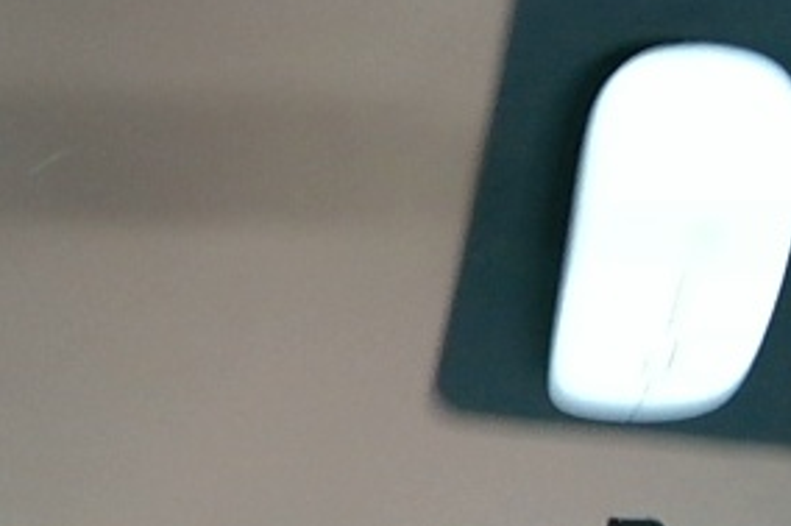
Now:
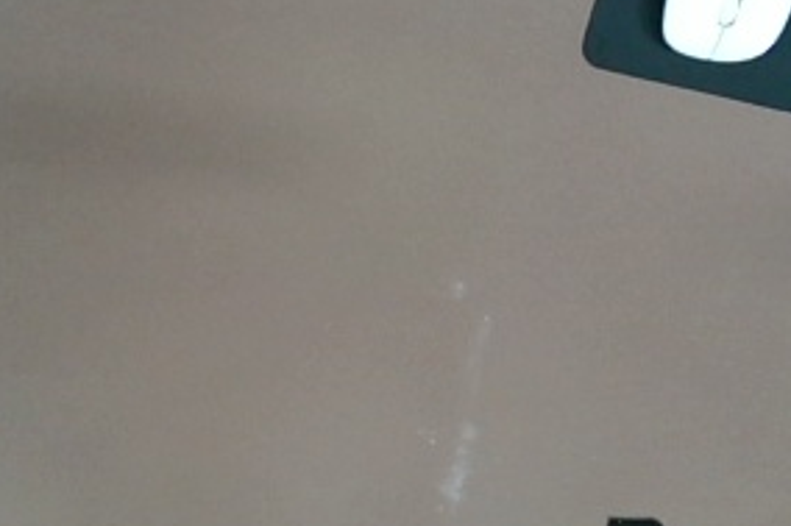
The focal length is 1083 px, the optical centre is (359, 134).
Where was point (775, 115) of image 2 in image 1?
[745, 455]
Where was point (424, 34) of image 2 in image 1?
[186, 394]
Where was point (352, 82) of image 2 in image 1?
[87, 464]
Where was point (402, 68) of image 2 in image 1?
[160, 440]
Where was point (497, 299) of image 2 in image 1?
out of view
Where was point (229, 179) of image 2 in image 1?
out of view
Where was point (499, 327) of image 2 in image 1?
out of view
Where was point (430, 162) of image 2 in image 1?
out of view
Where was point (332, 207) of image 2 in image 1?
out of view
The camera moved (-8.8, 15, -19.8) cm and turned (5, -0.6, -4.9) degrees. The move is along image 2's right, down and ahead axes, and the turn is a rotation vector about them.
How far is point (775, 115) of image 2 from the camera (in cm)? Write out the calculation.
Match in image 1: (745, 455)
Lens distortion: small
Corrected for the turn = (745, 455) rotated by (-5, 0.6, 4.9) degrees = (736, 596)
Shift in y = 596 - 115 = 481 px
Pixels from centre = 596 - 134 = 462 px
Depth = (focal length * move down - pixels from centre * move ahead) / shift = (1083 * 15 - 462 * (-19.8)) / 481 = (16245 - (-9147.6)) / 481 = 25392.6 / 481 = 52.8 cm
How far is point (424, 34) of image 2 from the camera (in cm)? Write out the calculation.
Match in image 1: (186, 394)
Lens distortion: small
Corrected for the turn = (186, 394) rotated by (-5, 0.6, 4.9) degrees = (167, 480)
Shift in y = 480 - 34 = 446 px
Pixels from centre = 480 - 134 = 346 px
Depth = (focal length * move down - pixels from centre * move ahead) / shift = (1083 * 15 - 346 * (-19.8)) / 446 = (16245 - (-6850.8)) / 446 = 23095.8 / 446 = 51.8 cm
